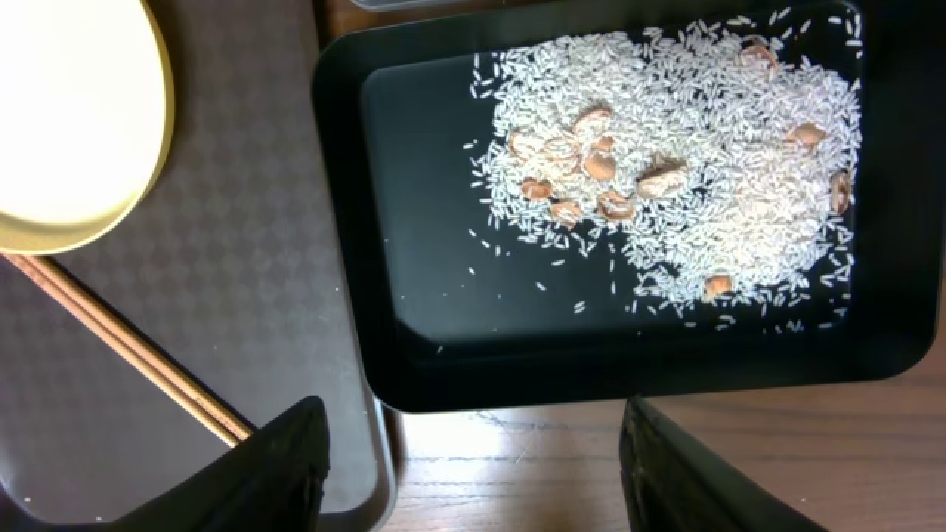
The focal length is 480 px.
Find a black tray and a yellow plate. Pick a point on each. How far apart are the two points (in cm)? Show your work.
Black tray: pixel (526, 353), depth ≈ 27.8 cm
Yellow plate: pixel (86, 86), depth ≈ 26.1 cm
Difference across the image ≈ 28.6 cm
Depth difference = 27.8 − 26.1 = 1.7 cm
Total distance = √(difference across the image² + depth difference²) = √(28.6² + 1.7²) = 28.7 cm
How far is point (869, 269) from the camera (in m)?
0.245
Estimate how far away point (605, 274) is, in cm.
26.2
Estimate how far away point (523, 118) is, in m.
0.246
